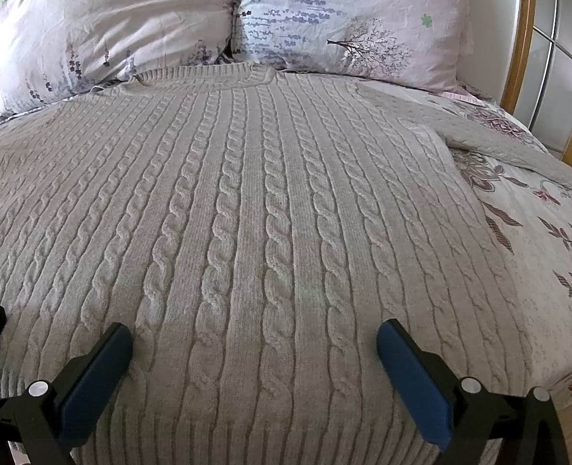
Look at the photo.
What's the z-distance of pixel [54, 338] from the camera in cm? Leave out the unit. 9.7
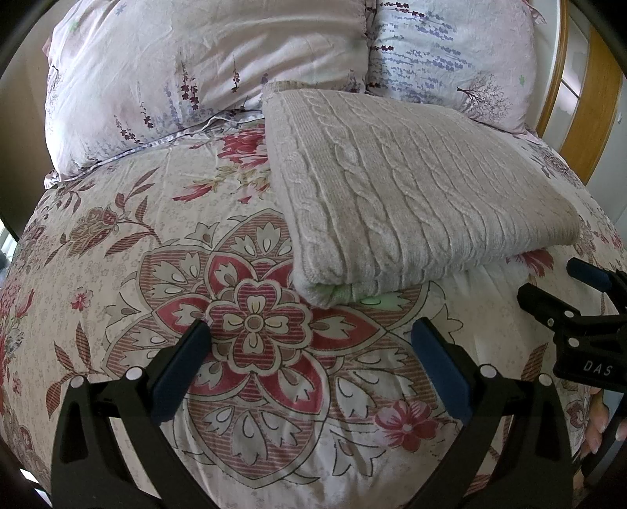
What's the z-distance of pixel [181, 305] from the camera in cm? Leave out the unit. 12.1
